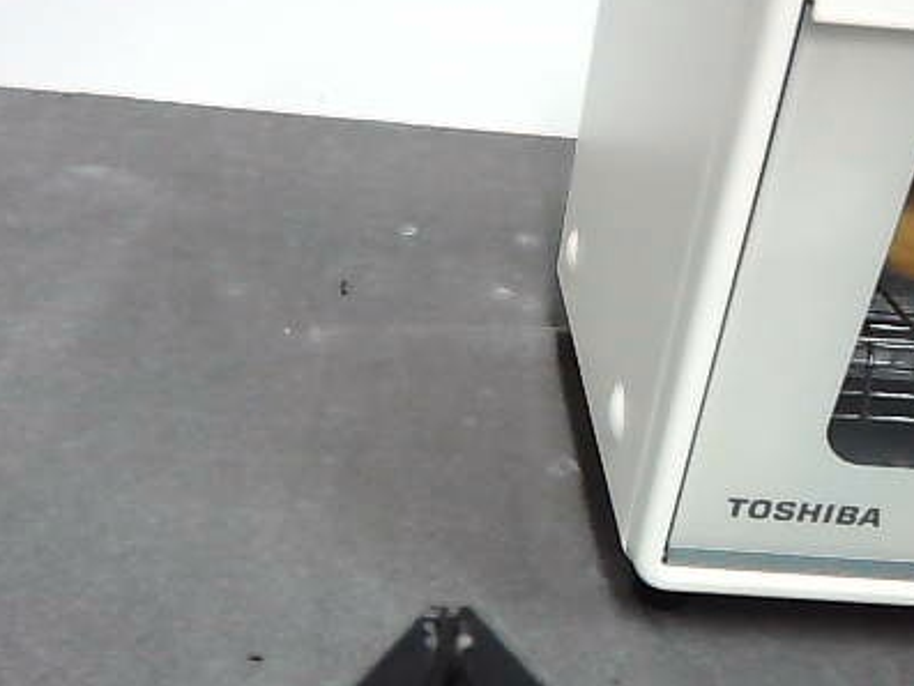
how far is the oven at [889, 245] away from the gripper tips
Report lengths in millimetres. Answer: Roughly 156mm.
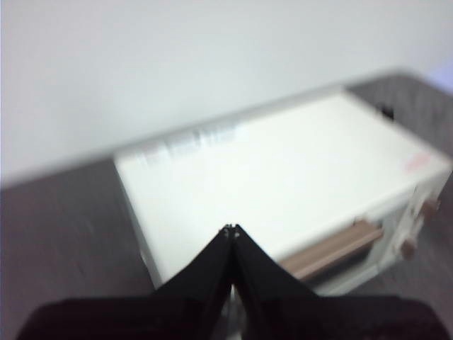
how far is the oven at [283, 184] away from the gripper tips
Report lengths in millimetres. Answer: Roughly 241mm.
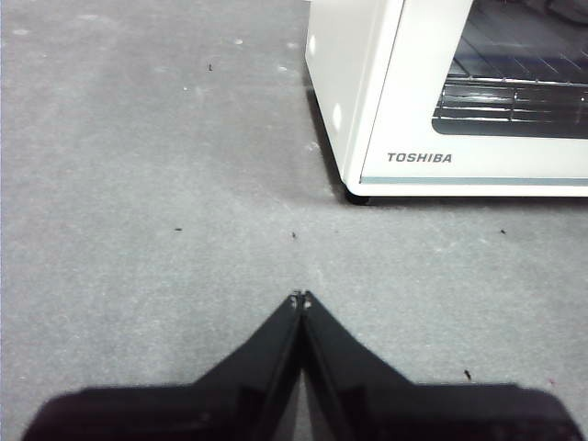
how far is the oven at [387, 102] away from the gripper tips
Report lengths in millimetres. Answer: Roughly 141mm.
